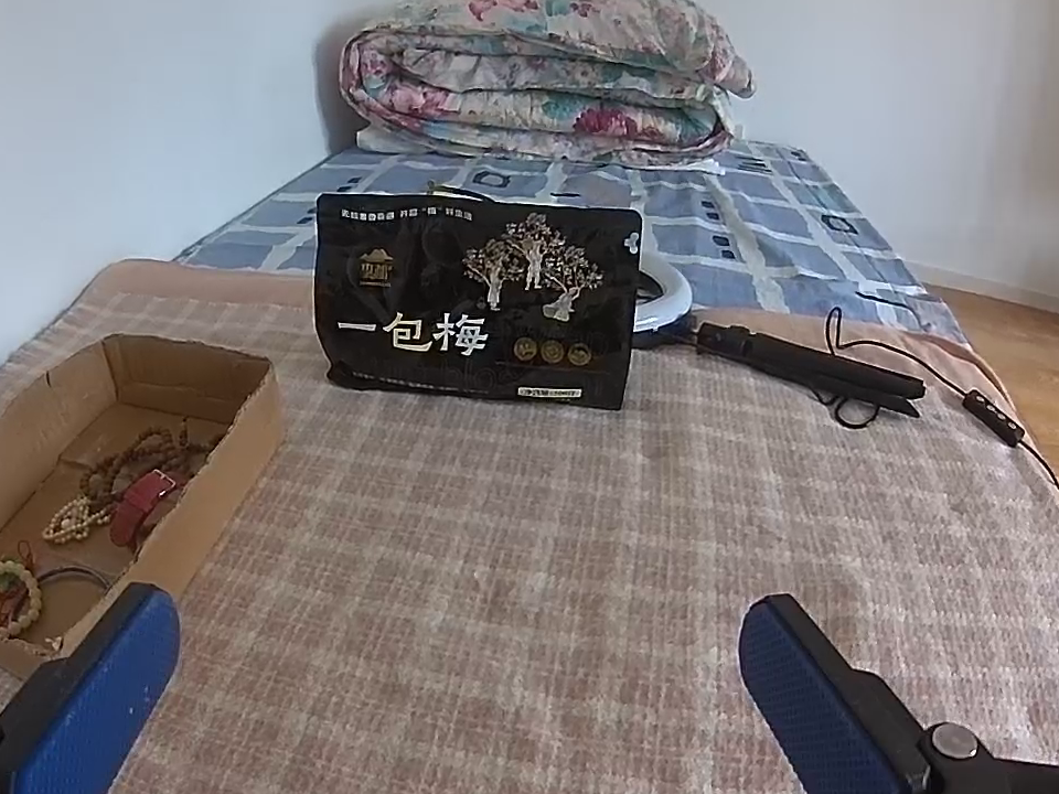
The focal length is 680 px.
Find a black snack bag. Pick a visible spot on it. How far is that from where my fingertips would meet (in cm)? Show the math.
Where the fingertips would meet: at (458, 578), depth ≈ 12.9 cm
Black snack bag: at (431, 289), depth ≈ 49.0 cm
Forward = object depth - fingertip depth = 49.0 - 12.9 = 36.1 cm
Right of the fingertips ≈ -1.6 cm
Down from the fingertips ≈ -11.0 cm
Straight-line distance = √(forward² + right² + down²) = √(36.1² + (-1.6)² + (-11.0)²) = 37.8 cm
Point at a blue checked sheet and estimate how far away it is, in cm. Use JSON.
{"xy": [768, 234], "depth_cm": 88.2}
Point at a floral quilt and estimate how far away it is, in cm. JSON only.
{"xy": [590, 75], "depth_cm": 108.8}
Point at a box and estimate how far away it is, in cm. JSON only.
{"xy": [2, 489], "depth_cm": 38.6}
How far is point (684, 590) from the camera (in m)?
0.352
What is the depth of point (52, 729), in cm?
6.4
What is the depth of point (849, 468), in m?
0.435
